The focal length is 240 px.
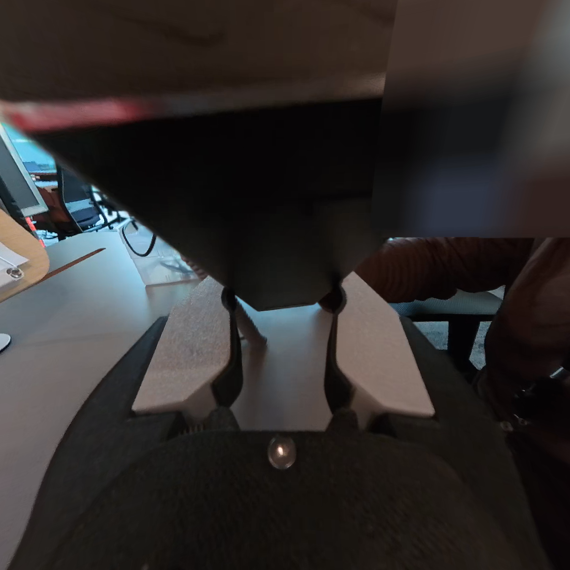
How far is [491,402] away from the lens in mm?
295

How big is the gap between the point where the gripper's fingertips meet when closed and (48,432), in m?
0.233

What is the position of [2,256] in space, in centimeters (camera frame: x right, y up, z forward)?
(-30.2, 3.1, 25.6)

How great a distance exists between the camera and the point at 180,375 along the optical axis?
6.9cm

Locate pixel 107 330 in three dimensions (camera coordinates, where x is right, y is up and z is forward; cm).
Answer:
(-22.6, -5.8, 30.4)

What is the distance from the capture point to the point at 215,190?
47mm

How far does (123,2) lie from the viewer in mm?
30

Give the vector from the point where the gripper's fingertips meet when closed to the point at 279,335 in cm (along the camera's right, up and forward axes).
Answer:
(-0.6, -7.6, 13.3)

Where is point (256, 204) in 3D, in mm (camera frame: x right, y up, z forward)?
(-6, 17, 52)

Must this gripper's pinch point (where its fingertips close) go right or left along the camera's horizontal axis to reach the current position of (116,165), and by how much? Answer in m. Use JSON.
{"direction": "left", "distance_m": 0.027}

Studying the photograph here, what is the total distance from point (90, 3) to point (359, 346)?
8.8 centimetres

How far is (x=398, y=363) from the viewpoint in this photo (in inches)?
2.88

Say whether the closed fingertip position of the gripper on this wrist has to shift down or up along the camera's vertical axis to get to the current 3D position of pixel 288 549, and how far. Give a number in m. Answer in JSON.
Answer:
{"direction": "down", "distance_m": 0.057}

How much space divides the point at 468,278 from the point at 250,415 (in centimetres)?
36.0

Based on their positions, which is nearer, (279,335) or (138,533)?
(138,533)

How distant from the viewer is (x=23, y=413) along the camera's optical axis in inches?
8.08

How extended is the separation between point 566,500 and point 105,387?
36.4 cm

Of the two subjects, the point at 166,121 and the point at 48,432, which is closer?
the point at 166,121

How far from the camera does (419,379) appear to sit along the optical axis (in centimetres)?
6.9

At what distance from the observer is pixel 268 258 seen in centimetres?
7.6

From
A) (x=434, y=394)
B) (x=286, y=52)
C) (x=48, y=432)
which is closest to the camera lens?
(x=286, y=52)

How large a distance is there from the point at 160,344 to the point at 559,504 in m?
0.357

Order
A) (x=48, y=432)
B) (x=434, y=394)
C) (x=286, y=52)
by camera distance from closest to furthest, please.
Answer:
(x=286, y=52)
(x=434, y=394)
(x=48, y=432)

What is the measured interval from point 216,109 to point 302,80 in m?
0.013

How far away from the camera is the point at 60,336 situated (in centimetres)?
29.6

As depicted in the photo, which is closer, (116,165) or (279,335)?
(116,165)

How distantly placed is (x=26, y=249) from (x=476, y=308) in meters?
0.679
